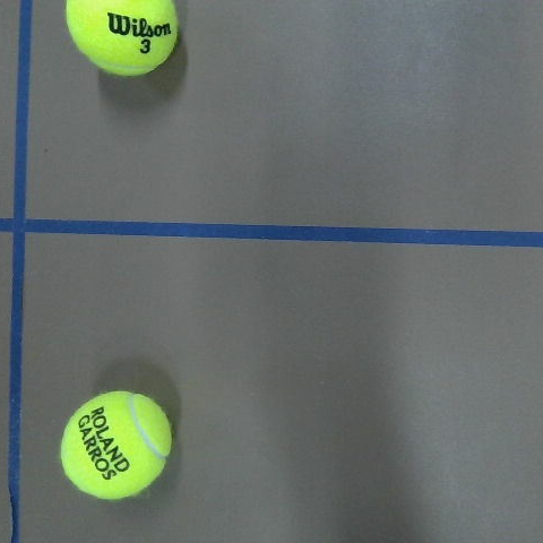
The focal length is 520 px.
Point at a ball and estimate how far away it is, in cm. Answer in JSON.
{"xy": [118, 436], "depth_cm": 32.5}
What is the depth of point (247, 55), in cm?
37.1
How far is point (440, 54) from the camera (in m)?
0.353
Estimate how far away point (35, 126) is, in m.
0.394
